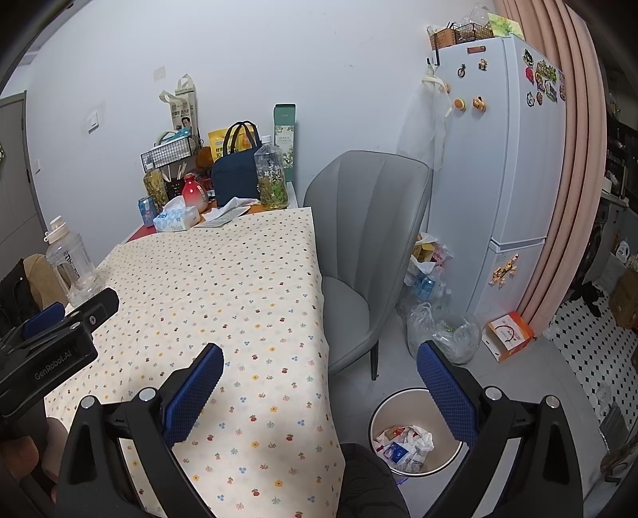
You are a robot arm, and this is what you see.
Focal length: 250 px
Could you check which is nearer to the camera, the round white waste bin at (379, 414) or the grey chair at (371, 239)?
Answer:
The round white waste bin is nearer.
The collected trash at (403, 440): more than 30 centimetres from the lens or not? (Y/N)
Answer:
Y.
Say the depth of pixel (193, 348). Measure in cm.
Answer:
It's about 31.2 centimetres away.
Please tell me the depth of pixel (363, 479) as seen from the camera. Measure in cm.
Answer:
Maybe 28.5 centimetres.
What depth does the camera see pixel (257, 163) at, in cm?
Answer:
Pixel (257, 163) sits about 65.7 centimetres away.
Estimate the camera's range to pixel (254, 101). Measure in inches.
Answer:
Roughly 33.7 inches.
